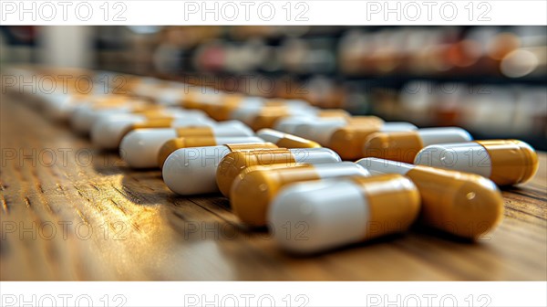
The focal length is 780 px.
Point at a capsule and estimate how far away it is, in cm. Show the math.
Location: (341, 211)
Edge pixels: (270, 222), (419, 200)
Apparent size = √((419 − 270)² + (222 − 200)²) = 151 px
Real size ≈ 1.9 cm
Distance = focal length × real size / apparent size = 780 × 1.9 / 151 = 9.8 cm
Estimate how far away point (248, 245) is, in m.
0.103
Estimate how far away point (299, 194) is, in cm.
9.7
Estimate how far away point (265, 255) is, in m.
0.100
